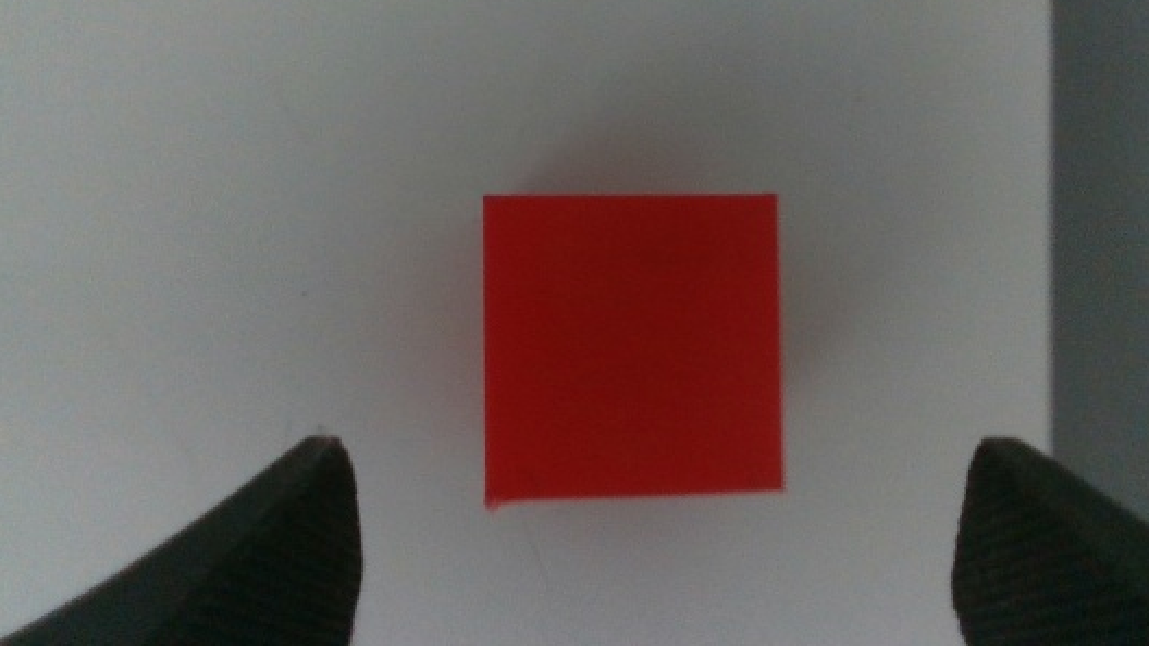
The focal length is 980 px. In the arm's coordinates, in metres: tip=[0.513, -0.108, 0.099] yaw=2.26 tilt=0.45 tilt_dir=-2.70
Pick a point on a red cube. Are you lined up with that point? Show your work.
Red cube: at (632, 346)
Going straight down, the gripper lands at: (617, 487)
Gap right in the picture: about 0.002 m
Gap up in the picture: about 0.022 m
Picture right, in the arm's axes = (cos(yaw), sin(yaw)) = (cos(2.26), sin(2.26)) = (-0.636, 0.772)
Picture up, in the arm's axes = (-sin(yaw), cos(yaw)) = (-0.772, -0.636)
Move = gap right * picture right + gap up * picture up = 0.002 * (-0.636, 0.772) + 0.022 * (-0.772, -0.636) = (-0.018, -0.012) m
Target = tip + move = (0.513, -0.108) + (-0.018, -0.012) = (0.495, -0.120) m
Length of the move = sqrt((-0.018)^2 + (-0.012)^2) = 0.022 m
Lined up (within 0.02 m)? 0.022 >= 0.02, so no
